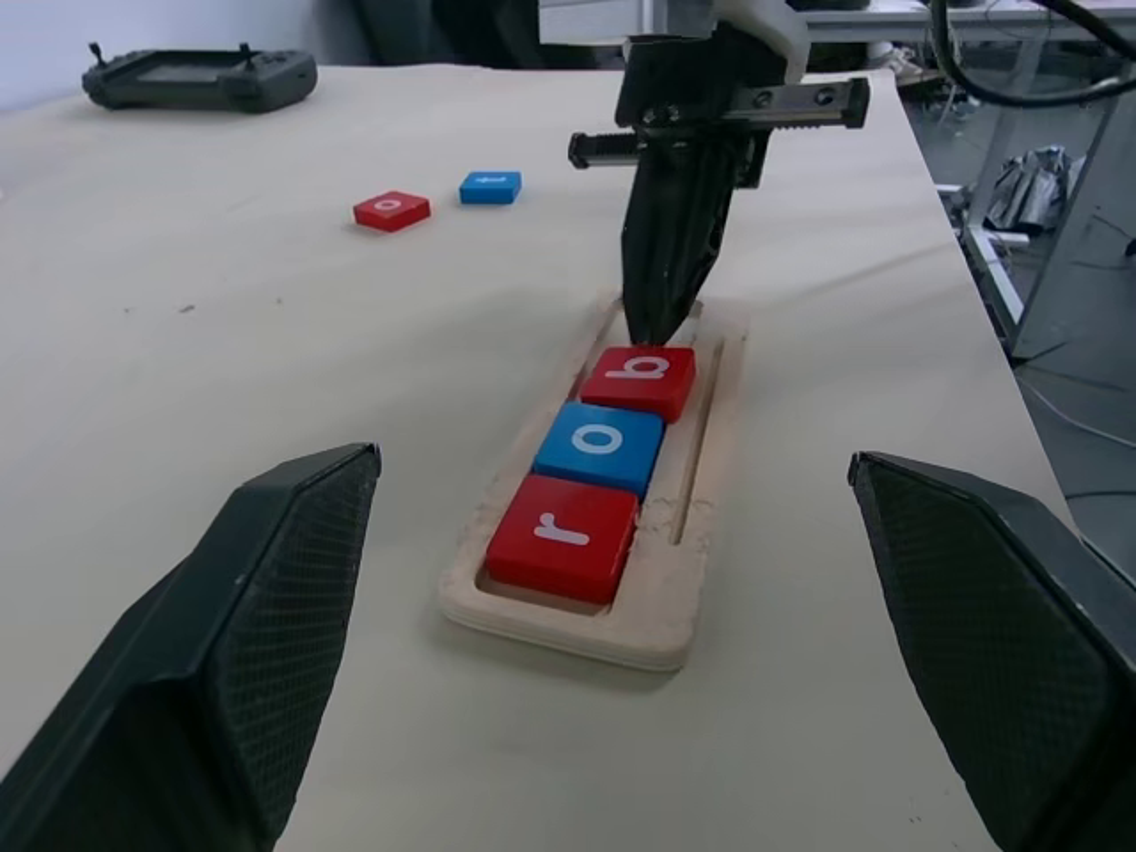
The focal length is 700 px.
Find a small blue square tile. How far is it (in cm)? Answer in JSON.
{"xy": [597, 444], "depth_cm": 18.3}
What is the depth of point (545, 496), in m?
0.167
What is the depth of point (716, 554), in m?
0.169
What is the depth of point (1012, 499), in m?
0.074
